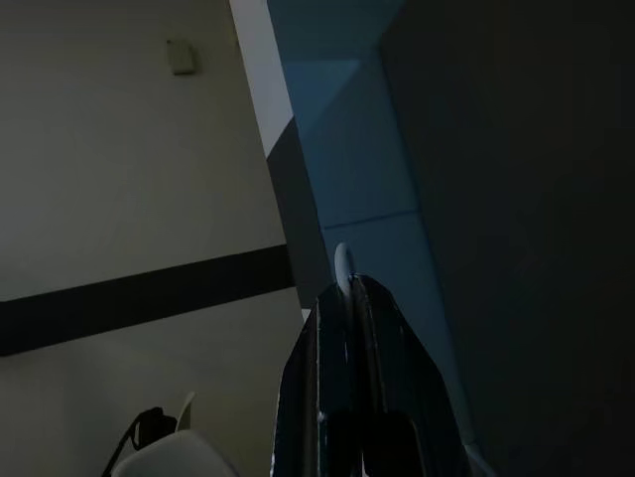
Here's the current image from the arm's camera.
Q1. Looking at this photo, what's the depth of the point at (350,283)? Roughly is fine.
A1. 0.10 meters.

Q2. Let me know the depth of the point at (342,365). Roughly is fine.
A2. 0.07 meters.

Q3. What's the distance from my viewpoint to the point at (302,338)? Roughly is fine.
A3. 0.09 meters.

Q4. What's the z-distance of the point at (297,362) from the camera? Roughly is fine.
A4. 0.08 meters.

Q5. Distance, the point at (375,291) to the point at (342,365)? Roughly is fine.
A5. 0.02 meters.

